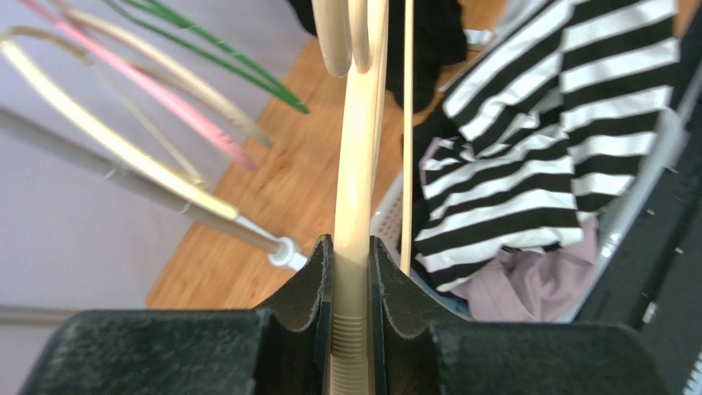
camera to pixel (331, 282) distance pls
Answer in cm. Answer in JSON.
=> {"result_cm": 9.3}
Range to pixel (616, 46), in cm? Answer in JSON.
=> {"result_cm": 32.2}
Looking at this photo, what's the depth of pixel (678, 192), in cm? Answer in JSON.
=> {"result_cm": 45.1}
Depth to pixel (515, 84), please. Answer in cm. Answer in JSON.
=> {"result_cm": 36.7}
What's the distance to pixel (65, 288) from the camera position, in cm? Answer in JSON.
=> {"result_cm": 67.6}
depth from camera for pixel (476, 189)
Answer in cm. Answer in JSON.
=> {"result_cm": 40.4}
